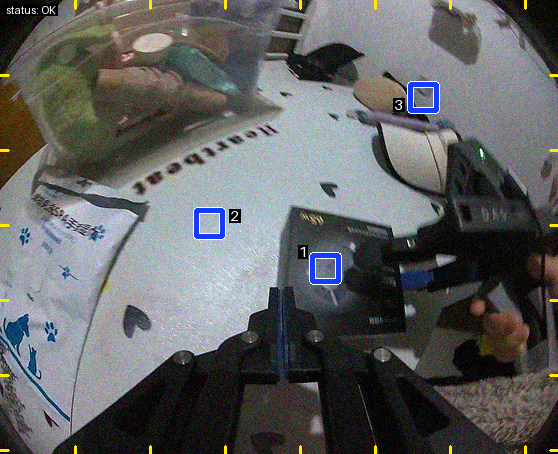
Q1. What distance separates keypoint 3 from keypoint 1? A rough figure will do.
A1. 636 millimeters

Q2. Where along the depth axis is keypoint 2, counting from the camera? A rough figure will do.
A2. 201 millimeters

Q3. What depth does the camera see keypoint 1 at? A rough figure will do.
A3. 149 millimeters

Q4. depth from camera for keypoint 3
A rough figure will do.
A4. 407 millimeters

